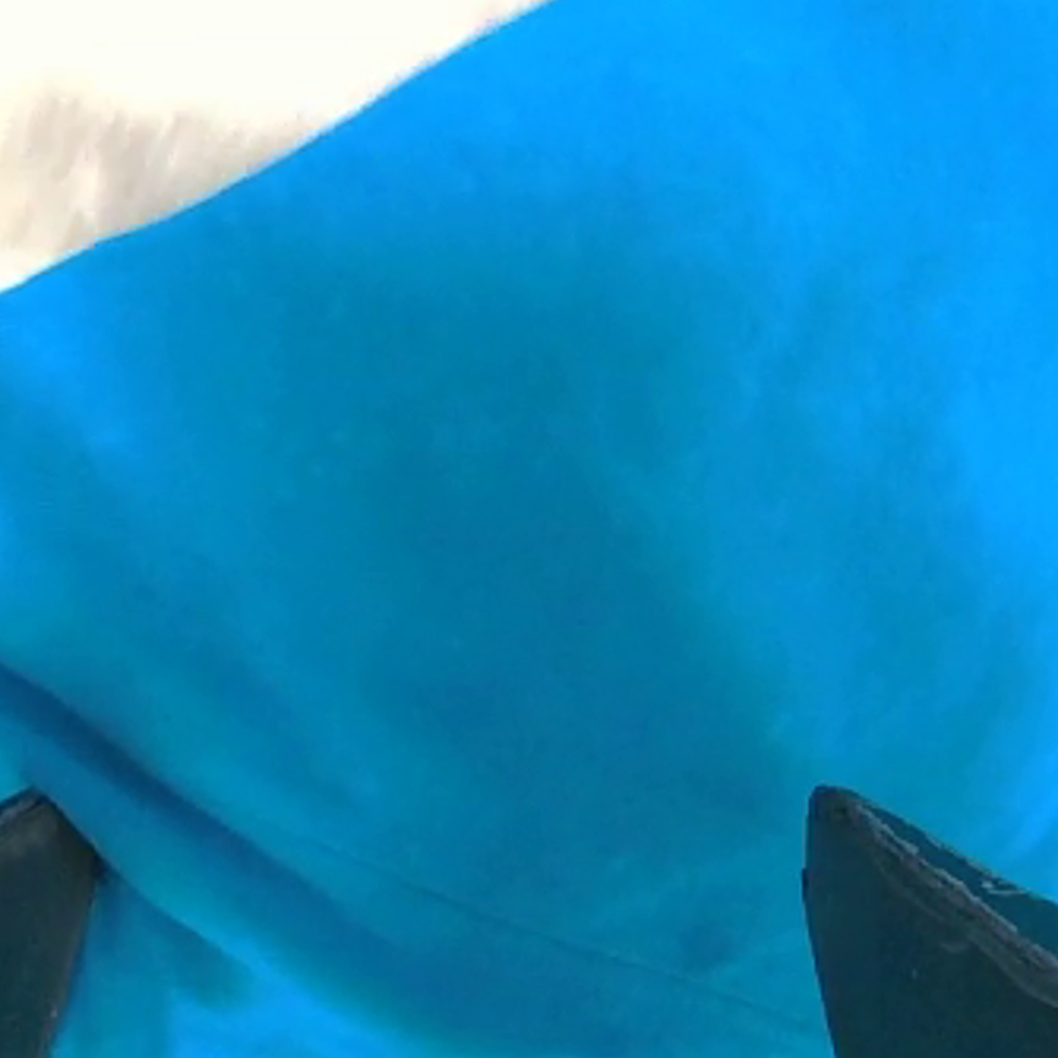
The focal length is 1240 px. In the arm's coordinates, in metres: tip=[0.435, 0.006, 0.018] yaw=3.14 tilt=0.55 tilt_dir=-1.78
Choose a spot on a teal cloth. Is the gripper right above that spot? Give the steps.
Teal cloth: at (901, 352)
Going straight down, the gripper lands at: (443, 798)
Offset right in the picture ≈ 0.052 m
Offset up in the picture ≈ 0.053 m
Picture right, in the arm's axes = (cos(yaw), sin(yaw)) = (cos(3.14), sin(3.14)) = (-1.000, 0.002)
Picture up, in the arm's axes = (-sin(yaw), cos(yaw)) = (-0.002, -1.000)
Move = offset right × picture right + offset up × picture up = 0.052 × (-1.000, 0.002) + 0.053 × (-0.002, -1.000) = (-0.052, -0.053) m
Goal = tip + move = (0.435, 0.006) + (-0.052, -0.053) = (0.383, -0.047) m
Length of the move = √((-0.052)² + (-0.053)²) = 0.074 m
Lined up (within 0.02 m)? 0.074 ≥ 0.02, so no
